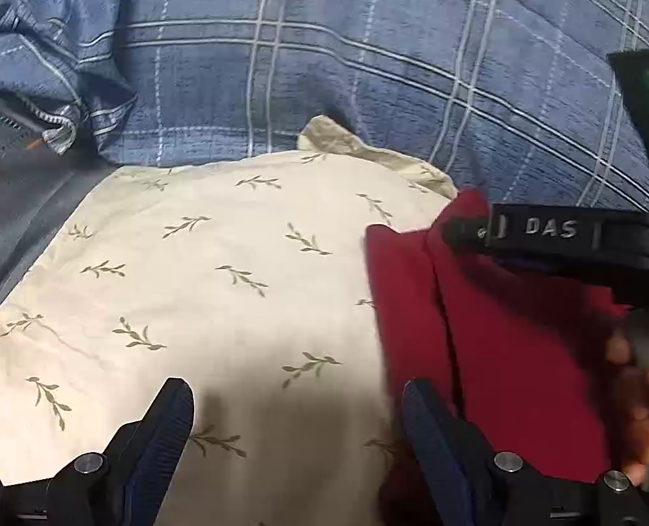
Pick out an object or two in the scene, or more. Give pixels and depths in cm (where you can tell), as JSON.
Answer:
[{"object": "red garment", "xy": [518, 357]}, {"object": "cream leaf-print pillow", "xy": [177, 306], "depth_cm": 16.5}]

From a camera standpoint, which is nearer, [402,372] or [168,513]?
[168,513]

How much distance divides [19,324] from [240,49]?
0.730ft

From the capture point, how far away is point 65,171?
0.761ft

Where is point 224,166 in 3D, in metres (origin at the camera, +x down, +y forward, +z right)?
(-0.065, 0.253, -0.066)

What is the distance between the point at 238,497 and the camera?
0.384ft

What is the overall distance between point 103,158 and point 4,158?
90 millimetres

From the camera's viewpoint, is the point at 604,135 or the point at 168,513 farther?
the point at 604,135

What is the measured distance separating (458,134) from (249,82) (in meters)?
0.157

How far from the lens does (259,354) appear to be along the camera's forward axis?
157mm

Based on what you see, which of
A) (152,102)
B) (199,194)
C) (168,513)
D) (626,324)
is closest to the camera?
(168,513)

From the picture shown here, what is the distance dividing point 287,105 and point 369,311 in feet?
0.535

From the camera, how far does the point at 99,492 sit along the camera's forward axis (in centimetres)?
6.2

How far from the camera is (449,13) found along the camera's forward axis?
0.239 metres

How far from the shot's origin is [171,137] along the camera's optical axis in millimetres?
285

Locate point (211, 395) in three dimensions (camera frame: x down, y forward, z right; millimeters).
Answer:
(51, 141, -43)

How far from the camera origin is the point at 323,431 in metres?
0.142

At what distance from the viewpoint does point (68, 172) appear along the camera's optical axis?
9.22 inches
